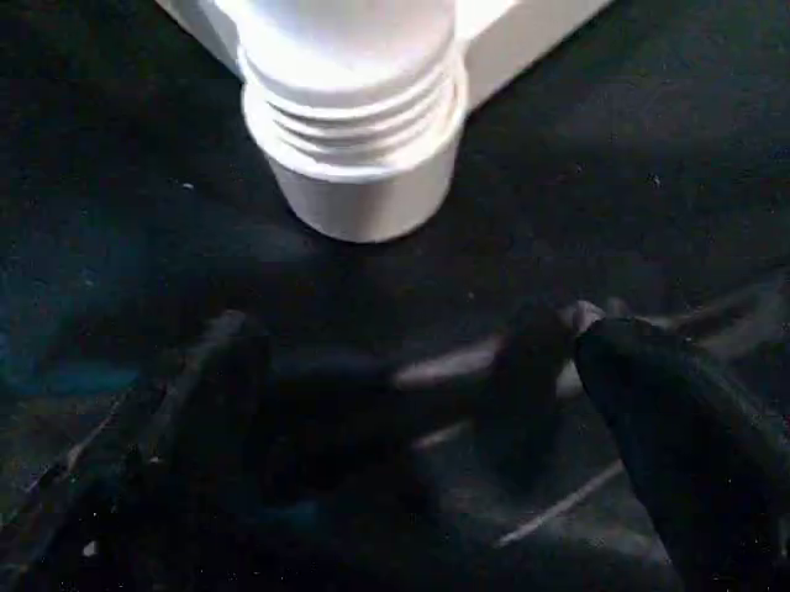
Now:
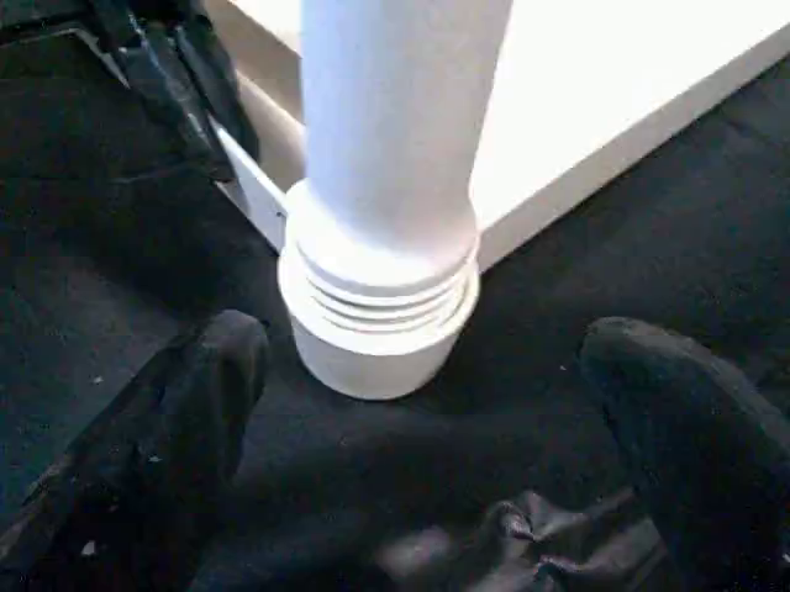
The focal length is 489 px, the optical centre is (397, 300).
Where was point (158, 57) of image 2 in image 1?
out of view
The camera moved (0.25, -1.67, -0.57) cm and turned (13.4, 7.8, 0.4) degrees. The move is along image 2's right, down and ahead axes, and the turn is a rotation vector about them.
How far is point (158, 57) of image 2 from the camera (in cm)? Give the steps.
In image 1: out of view, so can't triangulate
Depth ≈ 18.6 cm
